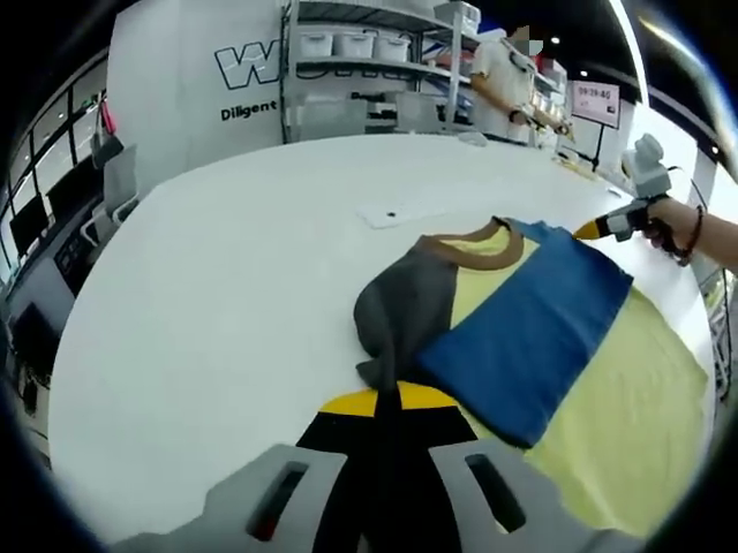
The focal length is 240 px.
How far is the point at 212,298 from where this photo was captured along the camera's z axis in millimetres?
168

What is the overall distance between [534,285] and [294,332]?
19.0 cm

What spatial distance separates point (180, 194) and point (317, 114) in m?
1.398

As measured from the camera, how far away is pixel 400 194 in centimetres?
32.5

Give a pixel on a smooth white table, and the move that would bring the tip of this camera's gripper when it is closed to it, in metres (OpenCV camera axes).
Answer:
[208,300], offset (-0.134, -0.031, 0.042)

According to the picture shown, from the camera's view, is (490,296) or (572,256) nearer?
(490,296)

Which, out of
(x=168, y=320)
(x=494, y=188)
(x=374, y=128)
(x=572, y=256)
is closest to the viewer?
(x=168, y=320)

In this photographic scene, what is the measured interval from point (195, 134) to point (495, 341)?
2.463 meters

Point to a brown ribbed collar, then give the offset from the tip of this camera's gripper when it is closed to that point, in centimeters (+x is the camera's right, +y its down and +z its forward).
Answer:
(480, 248), offset (10.2, -7.7, 9.0)

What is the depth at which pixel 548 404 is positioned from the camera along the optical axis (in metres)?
0.098

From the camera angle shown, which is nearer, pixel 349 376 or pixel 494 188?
pixel 349 376

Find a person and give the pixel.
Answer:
[507,76]

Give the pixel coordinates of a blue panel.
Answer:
[532,327]

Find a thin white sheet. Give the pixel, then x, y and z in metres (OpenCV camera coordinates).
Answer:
(398, 213), at (0.028, -0.073, 0.277)

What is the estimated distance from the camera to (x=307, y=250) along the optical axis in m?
0.218

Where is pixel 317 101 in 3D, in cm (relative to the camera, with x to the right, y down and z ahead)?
(-40.0, -123.3, 137.2)

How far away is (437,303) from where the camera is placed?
0.497 ft

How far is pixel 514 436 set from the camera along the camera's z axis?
0.088 meters

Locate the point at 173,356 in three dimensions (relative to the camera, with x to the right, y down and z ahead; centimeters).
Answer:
(-14.3, 5.7, 12.4)

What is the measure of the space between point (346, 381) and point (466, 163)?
55.6 centimetres

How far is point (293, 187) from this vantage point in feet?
1.131

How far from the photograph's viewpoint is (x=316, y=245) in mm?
225
